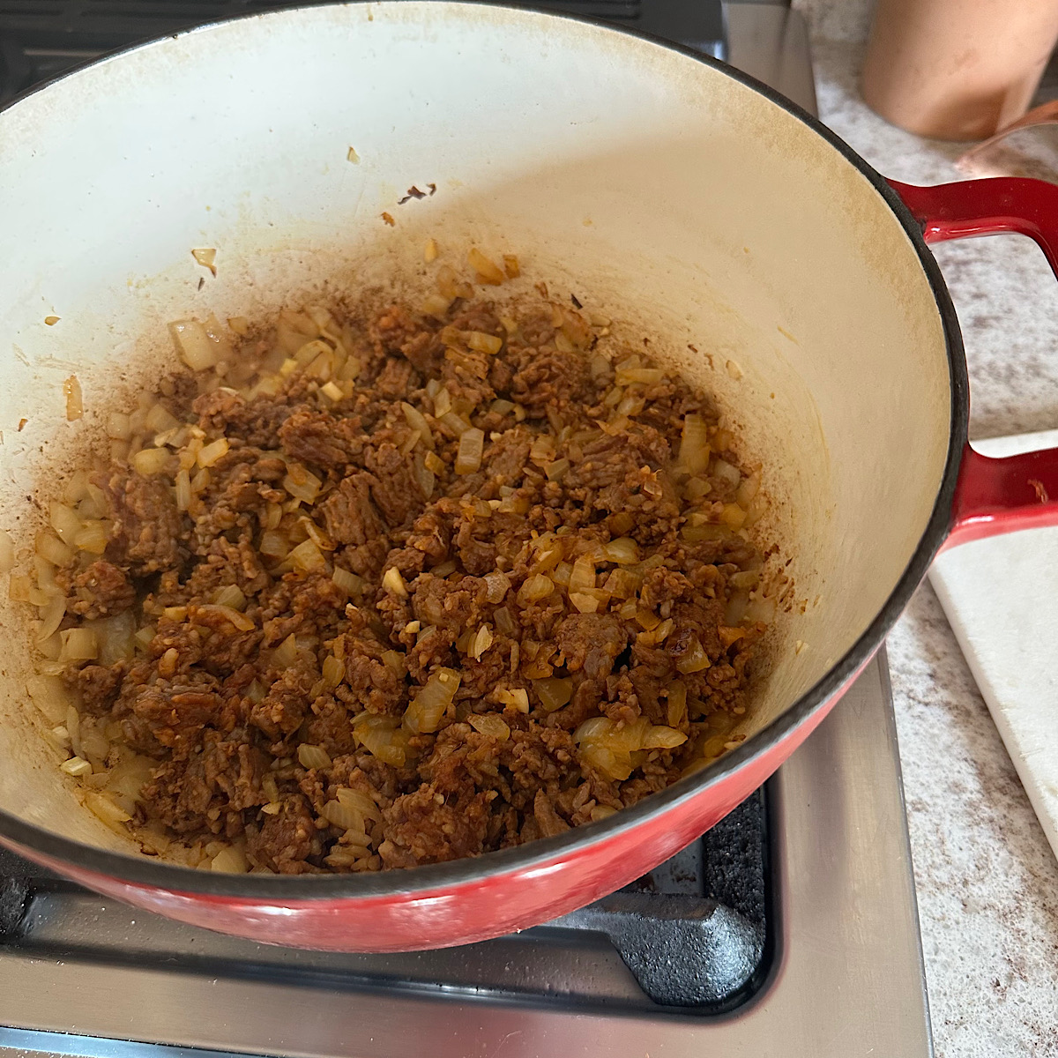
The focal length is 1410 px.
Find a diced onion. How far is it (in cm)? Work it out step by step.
Pixel: (432, 702)
Edges: (412, 730), (453, 671)
Size in pixels = √((453 − 412)² + (730 − 671)²) = 72 px
True size ≈ 1.9 cm
Depth = focal length × true size / size in pixels = 1410 × 1.9 / 72 = 37.2 cm
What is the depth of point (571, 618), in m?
0.378
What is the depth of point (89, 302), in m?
0.422
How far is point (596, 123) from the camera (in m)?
0.404
